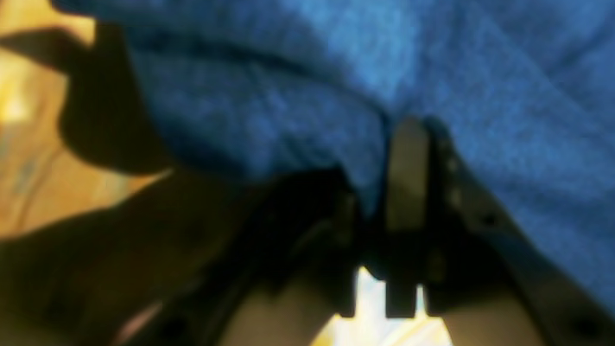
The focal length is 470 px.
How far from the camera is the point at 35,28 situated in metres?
0.116

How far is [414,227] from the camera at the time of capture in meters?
0.093

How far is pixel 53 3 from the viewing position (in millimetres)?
116

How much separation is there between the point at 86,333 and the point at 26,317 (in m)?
0.013

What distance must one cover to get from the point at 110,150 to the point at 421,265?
0.264ft

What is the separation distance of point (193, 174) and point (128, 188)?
16mm

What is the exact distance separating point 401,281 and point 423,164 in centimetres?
2.5

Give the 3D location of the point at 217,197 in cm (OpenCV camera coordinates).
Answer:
(-2.3, 0.7, 13.2)

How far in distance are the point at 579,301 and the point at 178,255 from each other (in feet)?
0.332

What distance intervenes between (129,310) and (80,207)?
0.029m

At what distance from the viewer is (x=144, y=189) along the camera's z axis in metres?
0.129

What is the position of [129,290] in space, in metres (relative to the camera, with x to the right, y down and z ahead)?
(-0.045, 0.030, 0.130)

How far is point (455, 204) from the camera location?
8.5 centimetres

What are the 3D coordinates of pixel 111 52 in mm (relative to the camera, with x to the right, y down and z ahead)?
(-46, -29, 123)

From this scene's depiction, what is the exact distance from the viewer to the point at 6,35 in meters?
0.115

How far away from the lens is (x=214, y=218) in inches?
5.20

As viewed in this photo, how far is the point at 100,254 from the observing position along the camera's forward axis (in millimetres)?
127

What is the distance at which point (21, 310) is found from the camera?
0.401 feet
